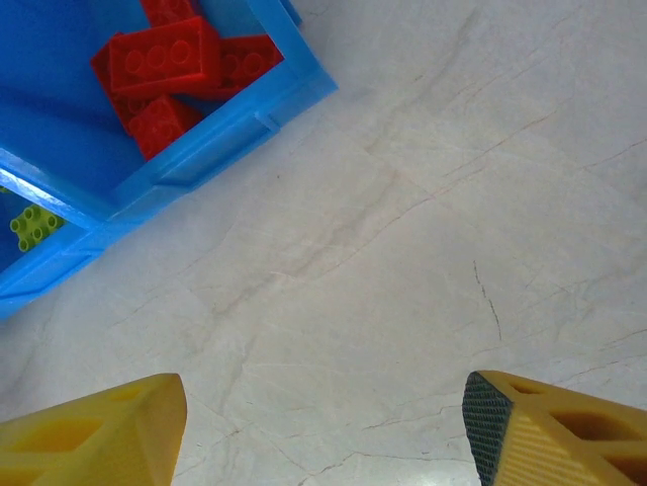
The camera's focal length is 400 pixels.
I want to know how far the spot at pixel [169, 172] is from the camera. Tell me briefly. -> Approximately 8.7 inches.
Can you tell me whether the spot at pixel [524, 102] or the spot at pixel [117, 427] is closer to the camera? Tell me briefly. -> The nearer one is the spot at pixel [117, 427].
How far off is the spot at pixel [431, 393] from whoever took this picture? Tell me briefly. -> Somewhere near 9.0 inches.
